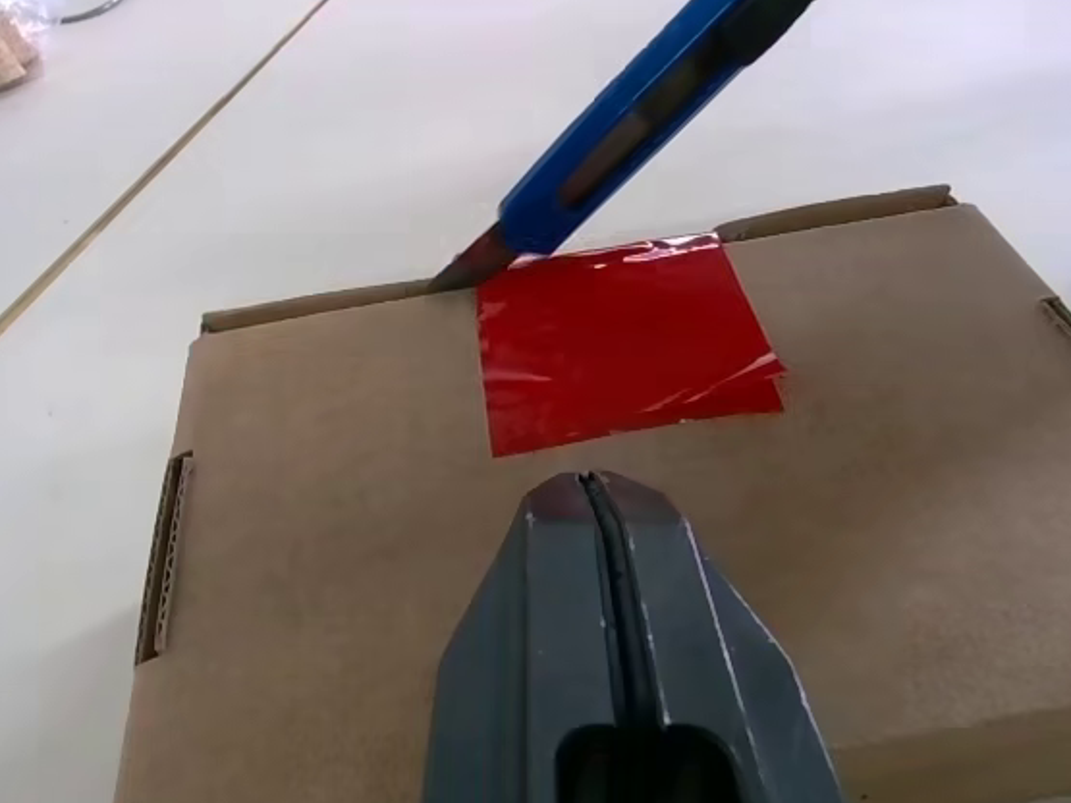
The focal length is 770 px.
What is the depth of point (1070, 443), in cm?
10.7
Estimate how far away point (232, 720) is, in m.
0.092
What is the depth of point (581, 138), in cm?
12.7
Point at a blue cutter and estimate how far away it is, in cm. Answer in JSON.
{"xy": [728, 26], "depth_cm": 11.4}
